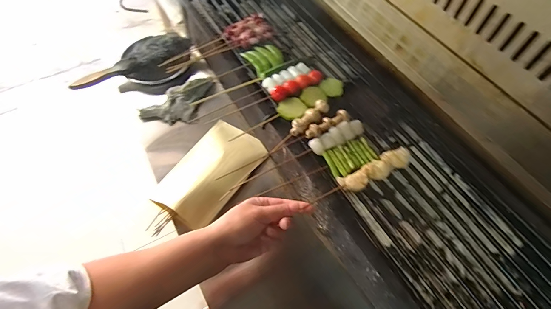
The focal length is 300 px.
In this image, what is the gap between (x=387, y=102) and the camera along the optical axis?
1.846ft

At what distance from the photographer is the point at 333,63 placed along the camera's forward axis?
2.061ft

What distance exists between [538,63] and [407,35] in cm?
21.5

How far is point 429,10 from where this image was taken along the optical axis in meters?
0.477

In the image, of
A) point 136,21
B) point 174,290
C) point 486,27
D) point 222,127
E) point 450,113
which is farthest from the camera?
point 136,21

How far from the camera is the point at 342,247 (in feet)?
1.716

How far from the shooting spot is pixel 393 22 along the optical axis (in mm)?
557

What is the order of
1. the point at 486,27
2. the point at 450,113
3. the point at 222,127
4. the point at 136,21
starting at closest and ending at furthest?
the point at 486,27, the point at 450,113, the point at 222,127, the point at 136,21

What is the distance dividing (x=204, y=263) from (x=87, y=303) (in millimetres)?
127

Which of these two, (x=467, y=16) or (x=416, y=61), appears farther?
(x=416, y=61)

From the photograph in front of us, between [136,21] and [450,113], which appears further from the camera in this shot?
[136,21]

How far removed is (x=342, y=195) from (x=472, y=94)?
267 millimetres

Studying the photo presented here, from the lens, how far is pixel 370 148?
49.1 centimetres

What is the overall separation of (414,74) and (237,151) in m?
0.380

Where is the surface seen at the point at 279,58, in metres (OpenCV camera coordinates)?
(0.007, -0.193, 0.610)

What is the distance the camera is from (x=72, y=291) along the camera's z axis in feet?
1.037

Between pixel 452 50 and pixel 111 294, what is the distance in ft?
1.887

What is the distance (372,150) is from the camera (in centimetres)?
49.0

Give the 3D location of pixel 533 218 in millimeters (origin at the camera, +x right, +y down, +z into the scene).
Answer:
(366, 91, 431)

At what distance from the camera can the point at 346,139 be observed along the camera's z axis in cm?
49.4

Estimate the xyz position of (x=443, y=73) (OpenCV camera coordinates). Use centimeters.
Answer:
(28.4, -13.7, 51.5)

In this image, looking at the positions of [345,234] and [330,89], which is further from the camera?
[330,89]

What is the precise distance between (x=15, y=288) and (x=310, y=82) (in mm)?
480
